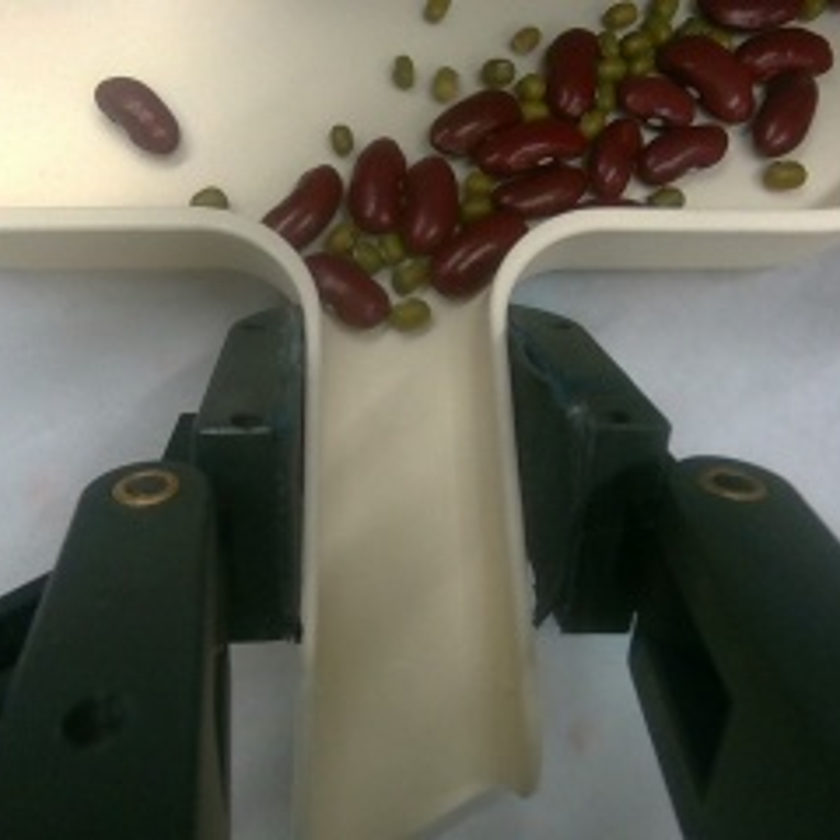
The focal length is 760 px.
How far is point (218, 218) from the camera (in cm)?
8.7
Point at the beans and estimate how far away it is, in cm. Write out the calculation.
Location: (530, 148)
Edge pixels: (474, 160), (579, 131)
Size in pixels = sqrt((579 - 474)^2 + (160 - 131)^2) = 109 px
Physical size: about 1.5 cm
Depth = focal length * physical size / size in pixels = 760 * 1.5 / 109 = 10.5 cm
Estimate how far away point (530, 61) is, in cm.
11.7
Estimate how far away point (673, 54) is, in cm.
11.0
